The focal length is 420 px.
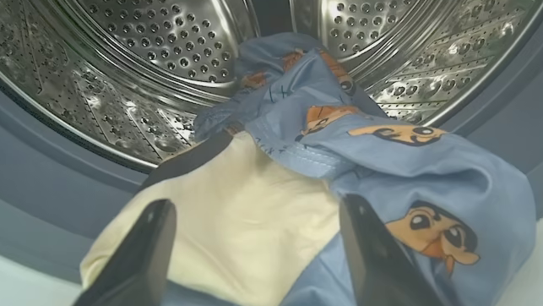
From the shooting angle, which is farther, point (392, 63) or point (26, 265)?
point (392, 63)

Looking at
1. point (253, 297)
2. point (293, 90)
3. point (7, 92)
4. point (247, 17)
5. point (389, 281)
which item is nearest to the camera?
point (389, 281)

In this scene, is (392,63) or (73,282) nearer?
(73,282)

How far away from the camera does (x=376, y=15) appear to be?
449mm

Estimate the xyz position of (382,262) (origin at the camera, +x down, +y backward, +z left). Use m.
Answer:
(0.020, -0.077, -0.020)

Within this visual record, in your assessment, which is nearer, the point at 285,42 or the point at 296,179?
the point at 296,179

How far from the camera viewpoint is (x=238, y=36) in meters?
0.431

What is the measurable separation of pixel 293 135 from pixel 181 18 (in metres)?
0.285

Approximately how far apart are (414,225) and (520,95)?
0.084 meters

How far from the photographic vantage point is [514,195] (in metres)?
0.153

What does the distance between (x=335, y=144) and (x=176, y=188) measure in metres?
0.064

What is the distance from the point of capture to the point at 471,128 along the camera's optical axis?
201 millimetres

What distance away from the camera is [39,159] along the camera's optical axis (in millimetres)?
187

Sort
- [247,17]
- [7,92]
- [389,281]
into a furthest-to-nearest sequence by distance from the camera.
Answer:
[247,17] → [7,92] → [389,281]

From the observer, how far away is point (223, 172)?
18.3cm

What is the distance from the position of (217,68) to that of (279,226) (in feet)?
1.043

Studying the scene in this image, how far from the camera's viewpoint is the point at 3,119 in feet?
0.617

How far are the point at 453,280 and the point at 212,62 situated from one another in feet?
1.144

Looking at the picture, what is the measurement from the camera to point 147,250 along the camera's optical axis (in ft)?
0.263

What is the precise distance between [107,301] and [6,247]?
0.118 m

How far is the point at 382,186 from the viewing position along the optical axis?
0.158 m

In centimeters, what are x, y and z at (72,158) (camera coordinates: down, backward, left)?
(0.3, -20.6, 10.1)

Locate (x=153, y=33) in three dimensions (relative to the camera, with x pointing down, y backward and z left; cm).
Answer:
(-12.6, -42.7, 12.5)
